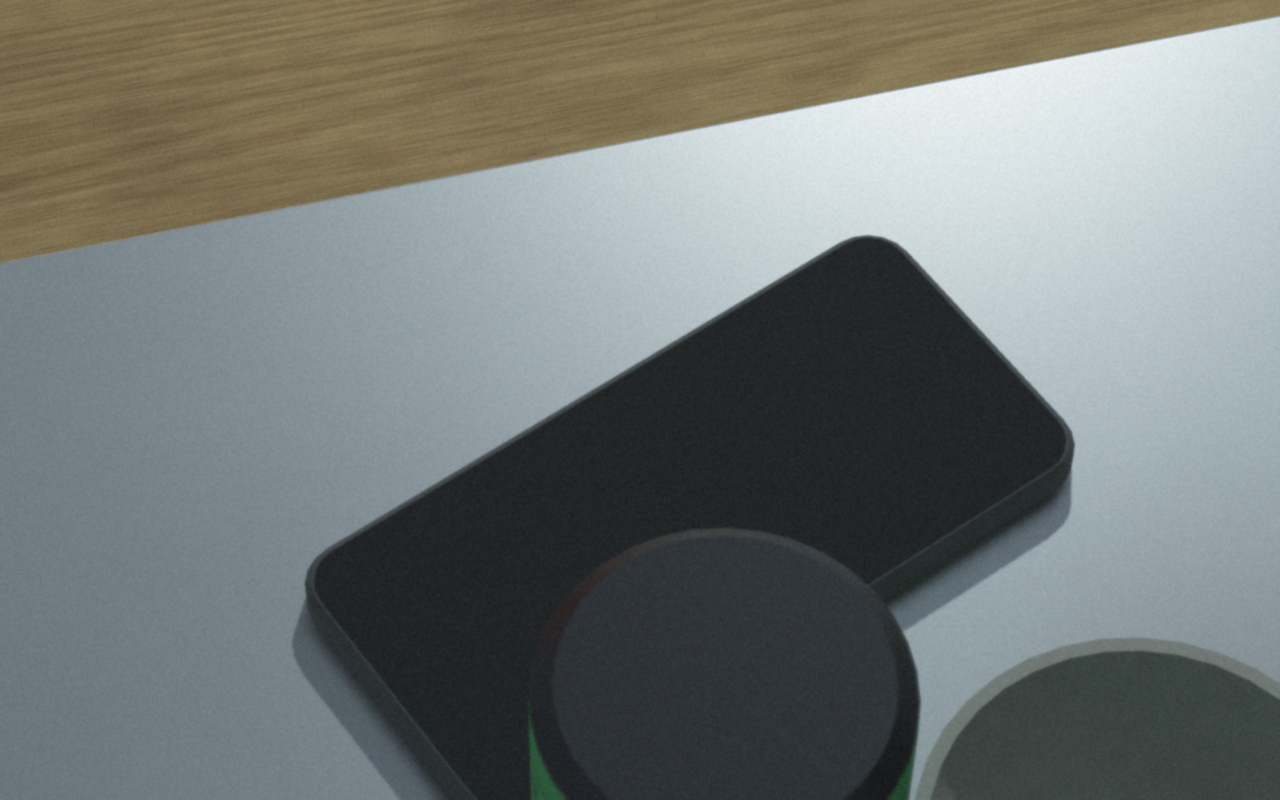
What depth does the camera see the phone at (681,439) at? 0.825m
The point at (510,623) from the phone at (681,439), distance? 0.056m
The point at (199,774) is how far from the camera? 0.790m
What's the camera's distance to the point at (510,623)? 0.800m
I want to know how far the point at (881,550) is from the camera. 0.810m
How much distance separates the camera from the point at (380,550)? 0.809m
